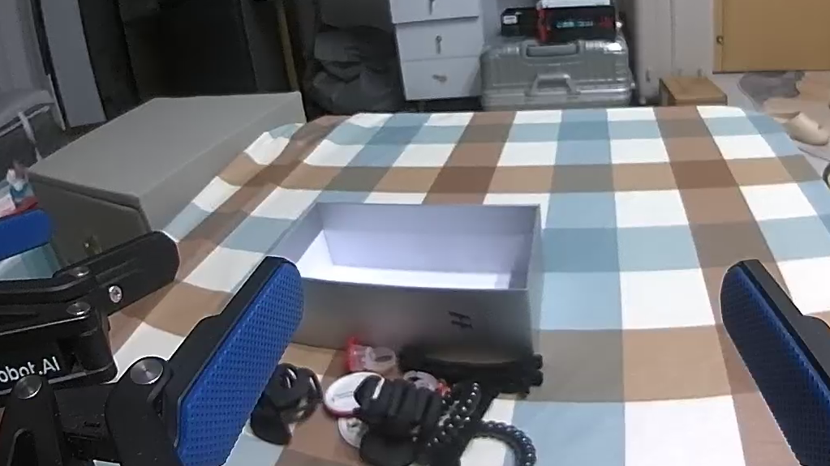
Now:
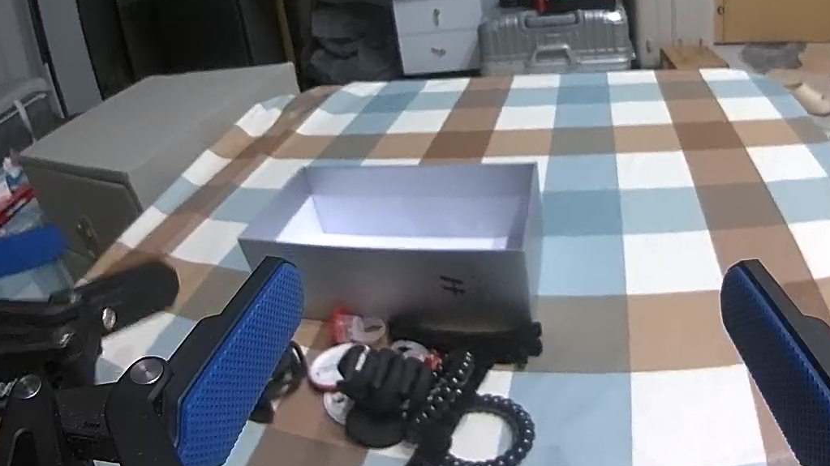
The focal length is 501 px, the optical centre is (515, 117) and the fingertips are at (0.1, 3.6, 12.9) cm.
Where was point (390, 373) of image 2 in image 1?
[404, 402]
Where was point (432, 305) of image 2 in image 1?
[440, 338]
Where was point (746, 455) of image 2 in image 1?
out of view
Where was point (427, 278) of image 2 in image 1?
[435, 313]
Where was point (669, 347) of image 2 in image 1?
[662, 378]
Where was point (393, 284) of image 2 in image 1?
[402, 317]
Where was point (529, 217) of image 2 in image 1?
[532, 256]
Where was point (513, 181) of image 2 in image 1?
[516, 222]
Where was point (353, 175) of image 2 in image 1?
[362, 211]
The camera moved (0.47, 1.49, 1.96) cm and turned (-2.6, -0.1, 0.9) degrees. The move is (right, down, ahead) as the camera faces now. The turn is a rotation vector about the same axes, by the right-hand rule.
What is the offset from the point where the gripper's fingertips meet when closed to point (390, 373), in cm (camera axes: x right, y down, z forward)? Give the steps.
In image 1: (404, 402)
Lens distortion: significant, but it mostly cancels in the depth
With the camera's turn undone = (404, 402) rotated by (2.6, 0.1, -0.9) degrees = (412, 374)
Disparity in x = 412 - 390 = 22 px
Pixels from centre = 412 - 515 = -103 px
Depth = (focal length * move right - pixels from centre * move ahead) / disparity = (501 * 0.47 - (-103) * 1.96) / 22 = (235.47 - (-201.88)) / 22 = 437.35 / 22 = 19.9 cm
Right of the camera ≈ -5.6 cm
Down from the camera ≈ 11.5 cm
From the fingertips = (right, down, depth) - fingertips = (-5.6, 11.5, 19.9) - (0.1, 3.6, 12.9) = (-5.7, 7.9, 7.0) cm
Between the fingers? no
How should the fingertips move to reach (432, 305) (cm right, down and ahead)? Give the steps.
In image 1: (440, 338)
Lens distortion: significant, but it mostly cancels in the depth
With the camera's turn undone = (440, 338) rotated by (2.6, 0.1, -0.9) degrees = (446, 312)
Disparity in x = 446 - 432 = 14 px
Pixels from centre = 446 - 515 = -69 px
Depth = (focal length * move right - pixels from centre * move ahead) / disparity = (501 * 0.47 - (-69) * 1.96) / 14 = (235.47 - (-135.24)) / 14 = 370.71 / 14 = 26.5 cm
Right of the camera ≈ -4.7 cm
Down from the camera ≈ 10.6 cm
From the fingertips = (right, down, depth) - fingertips = (-4.7, 10.6, 26.5) - (0.1, 3.6, 12.9) = (-4.8, 7.0, 13.6) cm
Between the fingers? no
